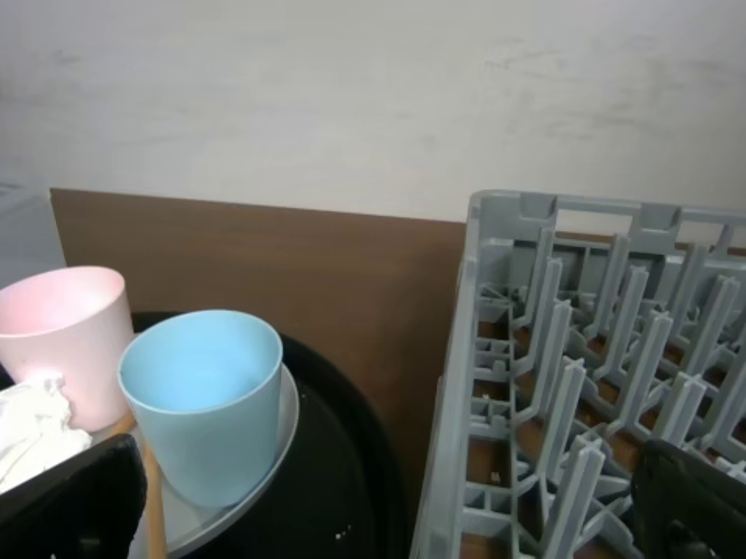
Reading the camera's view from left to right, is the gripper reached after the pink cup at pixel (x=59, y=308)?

Yes.

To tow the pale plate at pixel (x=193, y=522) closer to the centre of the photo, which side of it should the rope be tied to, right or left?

Right.

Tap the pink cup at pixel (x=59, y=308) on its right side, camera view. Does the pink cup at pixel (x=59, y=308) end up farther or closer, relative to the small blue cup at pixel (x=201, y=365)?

Farther.

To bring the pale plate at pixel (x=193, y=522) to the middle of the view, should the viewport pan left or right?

Left.

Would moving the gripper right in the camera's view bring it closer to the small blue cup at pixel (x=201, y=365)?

No.

